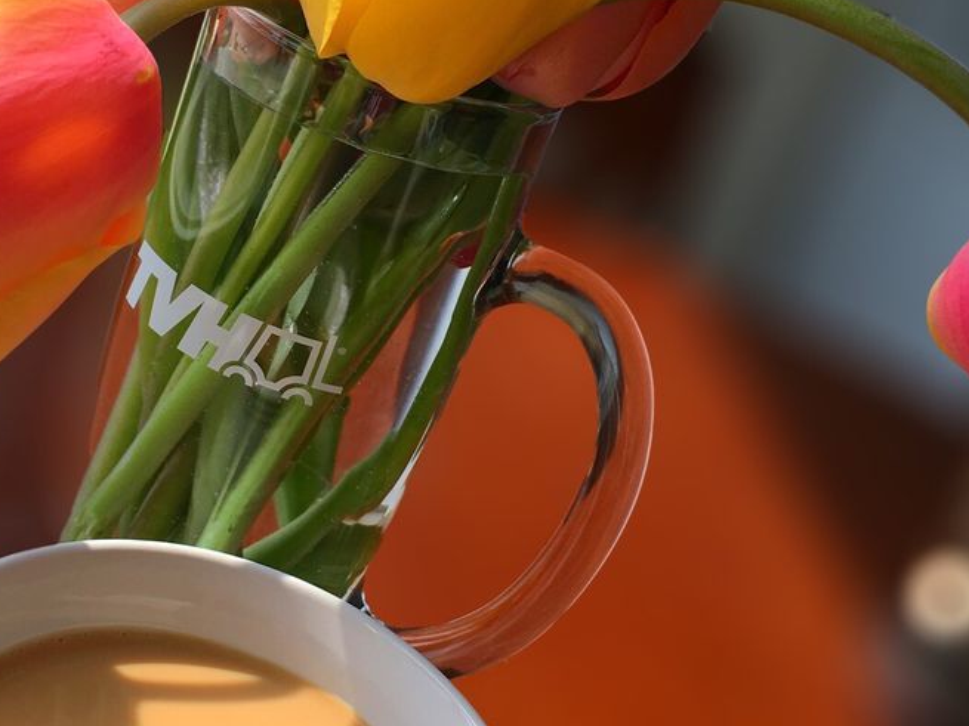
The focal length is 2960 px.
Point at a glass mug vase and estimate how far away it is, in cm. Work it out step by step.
Pixel: (342, 328)
Edges: (222, 11), (462, 669)
Apparent span = √((462 − 222)² + (669 − 11)²) = 700 px
True span ≈ 12.6 cm
Depth = focal length × true span ÷ apparent span = 2960 × 12.6 ÷ 700 = 53.3 cm
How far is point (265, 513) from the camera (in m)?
0.541
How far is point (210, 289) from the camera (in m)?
0.525
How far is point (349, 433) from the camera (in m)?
0.546
